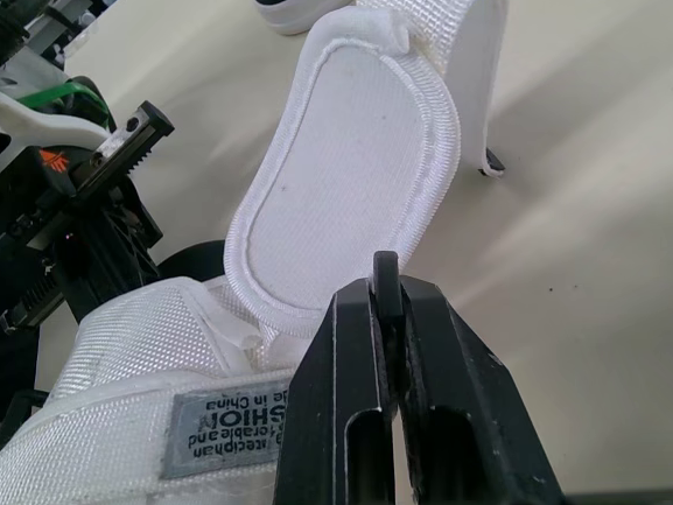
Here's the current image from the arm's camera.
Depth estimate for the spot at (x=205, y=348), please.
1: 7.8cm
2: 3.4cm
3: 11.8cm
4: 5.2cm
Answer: 3
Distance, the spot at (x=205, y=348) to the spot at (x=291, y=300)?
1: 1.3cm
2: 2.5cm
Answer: 2
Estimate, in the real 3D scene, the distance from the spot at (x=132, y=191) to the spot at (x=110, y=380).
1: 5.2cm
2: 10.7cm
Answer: 2
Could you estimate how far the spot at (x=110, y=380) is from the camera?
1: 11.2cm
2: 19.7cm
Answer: 1
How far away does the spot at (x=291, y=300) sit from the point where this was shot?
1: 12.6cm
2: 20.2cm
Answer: 1
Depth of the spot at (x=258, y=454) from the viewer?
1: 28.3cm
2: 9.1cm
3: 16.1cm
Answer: 2
